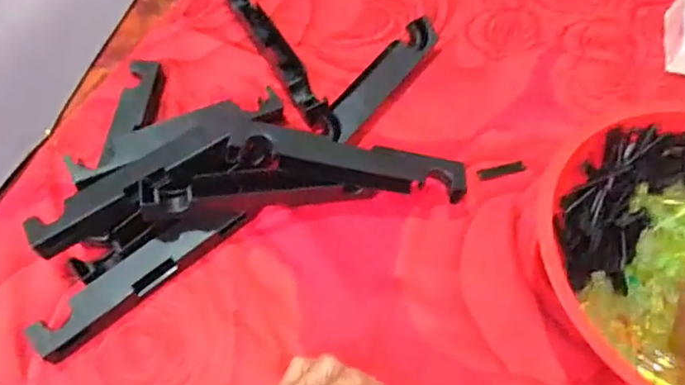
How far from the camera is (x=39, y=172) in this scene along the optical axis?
1.571 feet

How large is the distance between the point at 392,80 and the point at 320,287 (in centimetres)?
22.1

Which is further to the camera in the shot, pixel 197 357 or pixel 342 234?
pixel 342 234

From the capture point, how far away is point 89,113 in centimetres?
52.3

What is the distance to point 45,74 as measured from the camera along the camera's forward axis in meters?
0.659

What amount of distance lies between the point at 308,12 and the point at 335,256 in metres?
0.296

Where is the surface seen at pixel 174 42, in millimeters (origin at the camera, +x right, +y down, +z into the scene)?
(-182, -163, 562)

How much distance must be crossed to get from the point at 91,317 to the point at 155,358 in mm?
59

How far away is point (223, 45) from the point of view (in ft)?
1.841

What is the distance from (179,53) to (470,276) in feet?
1.215

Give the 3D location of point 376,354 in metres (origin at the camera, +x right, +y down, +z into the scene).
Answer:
(0.025, 0.123, 0.405)

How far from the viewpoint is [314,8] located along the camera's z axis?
0.592m

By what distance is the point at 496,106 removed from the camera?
1.724ft

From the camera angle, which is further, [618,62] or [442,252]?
[618,62]

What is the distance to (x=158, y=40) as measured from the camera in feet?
1.850

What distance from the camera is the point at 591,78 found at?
535 mm

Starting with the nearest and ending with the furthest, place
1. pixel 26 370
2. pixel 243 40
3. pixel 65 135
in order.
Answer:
pixel 26 370
pixel 65 135
pixel 243 40

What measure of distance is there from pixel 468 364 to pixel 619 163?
7.98 inches

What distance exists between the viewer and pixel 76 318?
0.398m

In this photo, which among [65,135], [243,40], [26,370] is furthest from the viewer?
[243,40]

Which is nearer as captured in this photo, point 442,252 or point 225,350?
point 225,350

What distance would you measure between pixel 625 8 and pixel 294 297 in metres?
0.476

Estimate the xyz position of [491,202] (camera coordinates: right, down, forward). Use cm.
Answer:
(12.9, 0.8, 47.0)
